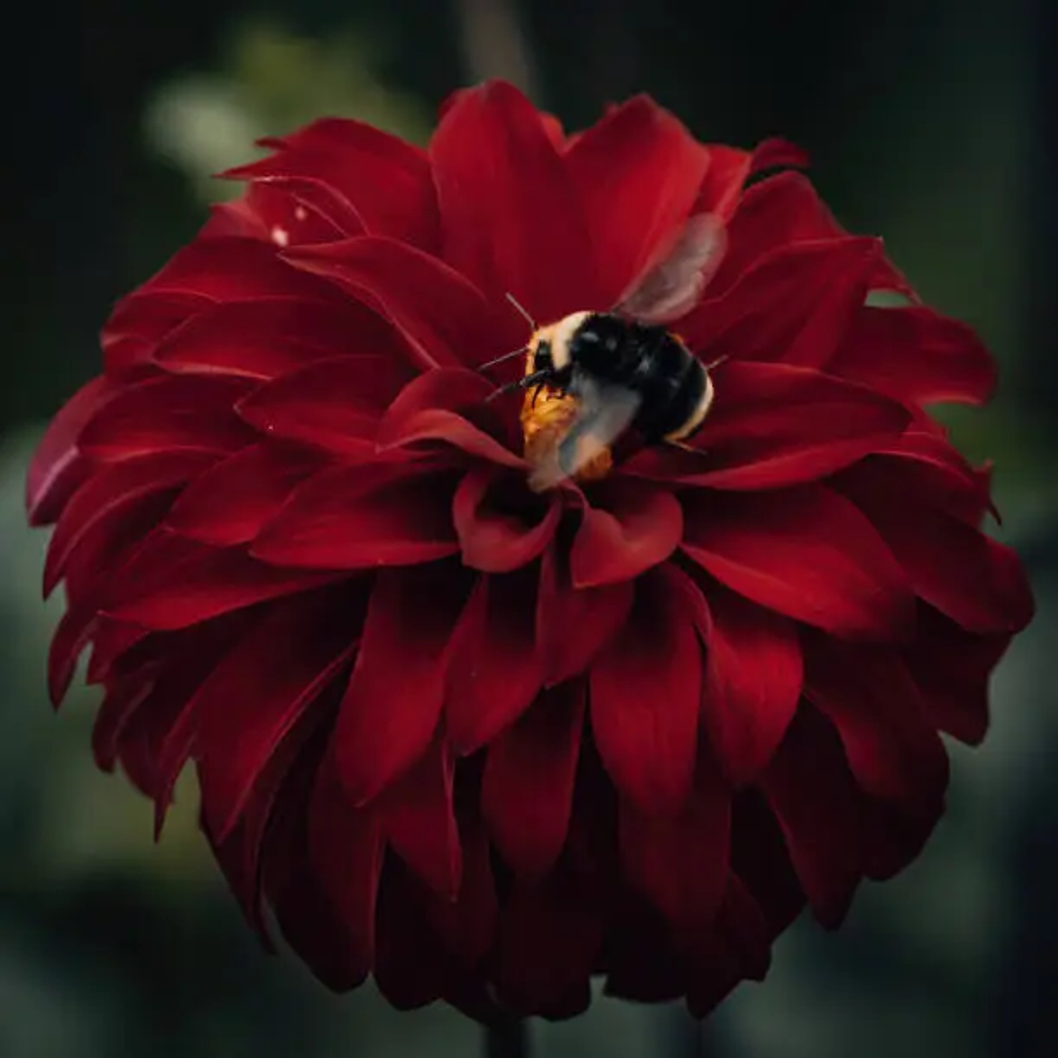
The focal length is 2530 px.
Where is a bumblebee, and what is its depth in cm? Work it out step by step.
Pixel: (626, 360)
Edge pixels: (533, 484), (723, 229)
Apparent size = sqrt((723 - 533)^2 + (484 - 229)^2) = 318 px
Actual size ≈ 3.2 cm
Depth = focal length * actual size / apparent size = 2530 * 3.2 / 318 = 25.5 cm
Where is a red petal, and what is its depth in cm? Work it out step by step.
Pixel: (778, 429)
Edge pixels: (626, 467), (903, 408)
Apparent size = sqrt((903 - 626)^2 + (467 - 408)^2) = 283 px
Actual size ≈ 2.8 cm
Depth = focal length * actual size / apparent size = 2530 * 2.8 / 283 = 25.0 cm
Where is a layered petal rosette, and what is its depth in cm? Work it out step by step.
Pixel: (505, 616)
Edge pixels: (76, 395), (982, 733)
Apparent size = sqrt((982 - 76)^2 + (733 - 395)^2) = 967 px
Actual size ≈ 9.7 cm
Depth = focal length * actual size / apparent size = 2530 * 9.7 / 967 = 25.4 cm
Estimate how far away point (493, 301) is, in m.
0.275
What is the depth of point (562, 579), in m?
0.248
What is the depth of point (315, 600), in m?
0.254
